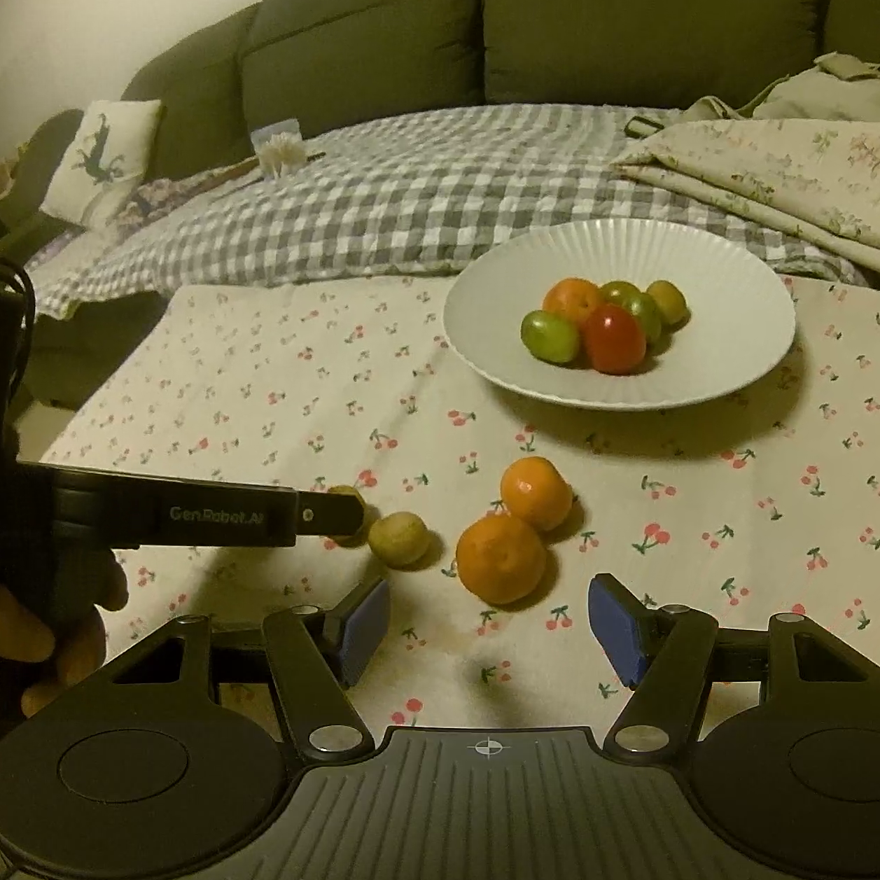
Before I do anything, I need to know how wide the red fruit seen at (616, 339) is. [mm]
Probably around 39 millimeters.
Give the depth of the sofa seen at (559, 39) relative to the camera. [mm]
Approximately 638 millimeters.
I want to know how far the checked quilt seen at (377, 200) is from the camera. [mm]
436 millimeters or so.
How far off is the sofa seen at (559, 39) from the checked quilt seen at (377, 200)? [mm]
roughly 529 millimeters
